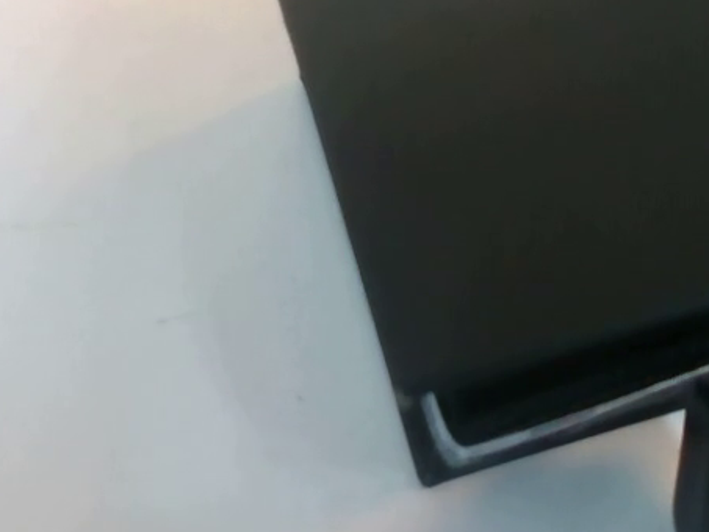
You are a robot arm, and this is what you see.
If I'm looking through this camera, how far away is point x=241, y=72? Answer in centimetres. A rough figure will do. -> Around 17cm.
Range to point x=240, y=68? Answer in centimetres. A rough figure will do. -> The camera is 17cm from point x=240, y=68.
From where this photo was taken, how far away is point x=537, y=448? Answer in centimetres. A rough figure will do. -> 14cm or so.
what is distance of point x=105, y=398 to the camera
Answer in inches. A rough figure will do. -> Somewhere near 6in.
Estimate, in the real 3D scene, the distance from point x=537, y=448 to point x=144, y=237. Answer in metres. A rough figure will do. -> The distance is about 0.07m.
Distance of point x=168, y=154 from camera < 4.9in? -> no
